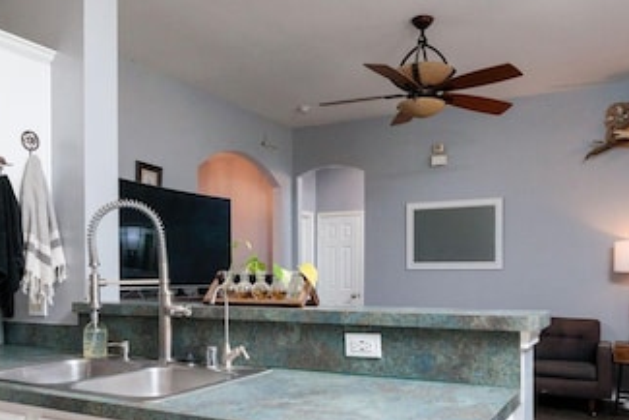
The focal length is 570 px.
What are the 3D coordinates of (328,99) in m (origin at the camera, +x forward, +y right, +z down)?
(5.79, 0.13, -1.05)

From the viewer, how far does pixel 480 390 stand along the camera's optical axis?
55.3 inches

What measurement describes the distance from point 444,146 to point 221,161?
253 centimetres

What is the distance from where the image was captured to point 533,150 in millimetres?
5629

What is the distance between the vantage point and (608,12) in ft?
12.9

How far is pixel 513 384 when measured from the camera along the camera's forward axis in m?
1.41

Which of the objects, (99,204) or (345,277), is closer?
(99,204)

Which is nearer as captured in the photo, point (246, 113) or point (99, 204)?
point (99, 204)

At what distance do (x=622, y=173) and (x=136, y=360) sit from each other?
4812 mm

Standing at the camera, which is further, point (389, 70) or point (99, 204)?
point (389, 70)

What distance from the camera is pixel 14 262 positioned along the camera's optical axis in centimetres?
211

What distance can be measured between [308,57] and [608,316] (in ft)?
11.6

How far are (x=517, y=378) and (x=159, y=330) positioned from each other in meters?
1.17

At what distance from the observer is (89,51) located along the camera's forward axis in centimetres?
241

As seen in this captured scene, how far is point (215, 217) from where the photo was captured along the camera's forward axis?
15.0 ft

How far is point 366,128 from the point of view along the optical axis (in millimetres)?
6452

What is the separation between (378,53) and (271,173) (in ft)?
7.41

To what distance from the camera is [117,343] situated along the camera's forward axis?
207 centimetres

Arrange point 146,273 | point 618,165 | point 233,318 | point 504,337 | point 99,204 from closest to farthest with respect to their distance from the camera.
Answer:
point 504,337 < point 233,318 < point 99,204 < point 146,273 < point 618,165

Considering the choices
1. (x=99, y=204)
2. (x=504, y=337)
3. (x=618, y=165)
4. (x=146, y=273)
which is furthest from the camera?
(x=618, y=165)

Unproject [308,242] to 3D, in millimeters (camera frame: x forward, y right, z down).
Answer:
(6905, -69, 420)

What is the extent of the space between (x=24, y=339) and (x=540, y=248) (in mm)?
4629

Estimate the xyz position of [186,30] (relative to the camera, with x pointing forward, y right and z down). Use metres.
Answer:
(4.21, -0.89, -1.23)
